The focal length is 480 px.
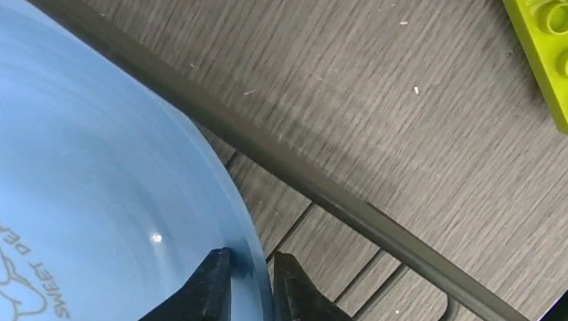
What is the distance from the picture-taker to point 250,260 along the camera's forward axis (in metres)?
0.150

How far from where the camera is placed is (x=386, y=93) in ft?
0.569

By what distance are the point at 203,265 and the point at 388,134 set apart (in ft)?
0.296

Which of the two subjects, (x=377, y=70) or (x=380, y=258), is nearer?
(x=377, y=70)

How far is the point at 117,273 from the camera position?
0.551ft

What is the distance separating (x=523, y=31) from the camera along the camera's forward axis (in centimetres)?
15.8

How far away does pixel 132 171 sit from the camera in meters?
0.154

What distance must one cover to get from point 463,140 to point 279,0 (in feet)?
0.275

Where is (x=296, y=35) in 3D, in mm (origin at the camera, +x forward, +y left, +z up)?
(165, -4, 42)

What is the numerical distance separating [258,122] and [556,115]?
10.2 centimetres

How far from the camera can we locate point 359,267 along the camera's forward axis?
19.3 centimetres

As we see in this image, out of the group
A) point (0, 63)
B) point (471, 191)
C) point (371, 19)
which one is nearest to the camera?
point (0, 63)

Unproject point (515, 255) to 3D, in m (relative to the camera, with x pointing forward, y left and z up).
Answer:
(0.197, -0.094, -0.039)

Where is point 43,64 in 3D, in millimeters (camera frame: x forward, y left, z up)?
(139, 71, 28)

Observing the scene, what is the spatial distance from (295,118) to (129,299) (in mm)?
90

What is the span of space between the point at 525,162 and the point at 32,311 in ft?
0.638

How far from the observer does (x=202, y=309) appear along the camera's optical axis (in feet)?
0.287

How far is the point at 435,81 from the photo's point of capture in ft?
0.569

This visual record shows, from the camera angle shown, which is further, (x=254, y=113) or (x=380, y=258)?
(x=380, y=258)

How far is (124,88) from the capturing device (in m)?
0.140

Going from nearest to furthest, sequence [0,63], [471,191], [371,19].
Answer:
[0,63]
[371,19]
[471,191]

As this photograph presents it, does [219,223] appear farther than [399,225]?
No

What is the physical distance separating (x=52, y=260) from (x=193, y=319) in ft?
0.352
